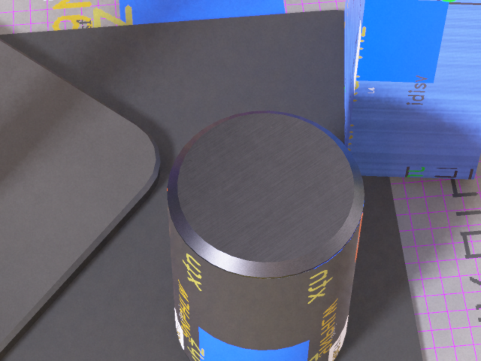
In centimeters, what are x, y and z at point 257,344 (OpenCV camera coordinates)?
(0.7, 6.4, 57.5)

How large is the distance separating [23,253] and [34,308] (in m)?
0.03

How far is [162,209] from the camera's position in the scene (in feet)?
2.20

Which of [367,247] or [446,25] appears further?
[367,247]

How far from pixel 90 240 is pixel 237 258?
136 mm

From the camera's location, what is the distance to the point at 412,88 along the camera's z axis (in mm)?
622

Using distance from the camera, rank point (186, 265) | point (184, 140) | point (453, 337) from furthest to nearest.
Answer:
1. point (184, 140)
2. point (453, 337)
3. point (186, 265)

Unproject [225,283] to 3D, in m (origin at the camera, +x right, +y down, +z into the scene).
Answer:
(-0.005, 0.038, 0.541)

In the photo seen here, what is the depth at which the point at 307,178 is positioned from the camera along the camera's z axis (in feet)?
1.80

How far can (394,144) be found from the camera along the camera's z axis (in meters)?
0.66

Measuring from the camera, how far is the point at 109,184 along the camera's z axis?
0.67 metres

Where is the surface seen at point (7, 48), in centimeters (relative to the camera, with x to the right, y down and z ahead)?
(-11.2, -6.4, 70.8)

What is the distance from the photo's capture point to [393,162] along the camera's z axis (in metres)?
0.67

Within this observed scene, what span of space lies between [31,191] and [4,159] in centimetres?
2.2

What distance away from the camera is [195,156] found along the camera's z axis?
1.817 ft

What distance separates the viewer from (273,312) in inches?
21.78

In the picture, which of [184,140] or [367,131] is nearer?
[367,131]

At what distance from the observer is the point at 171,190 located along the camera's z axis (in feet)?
1.80

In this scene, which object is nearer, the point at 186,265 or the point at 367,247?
the point at 186,265

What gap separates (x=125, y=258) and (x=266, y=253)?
0.14 meters

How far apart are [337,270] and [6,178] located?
0.617ft

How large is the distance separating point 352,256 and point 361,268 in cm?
9.5

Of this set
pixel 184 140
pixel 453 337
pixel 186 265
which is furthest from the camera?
pixel 184 140
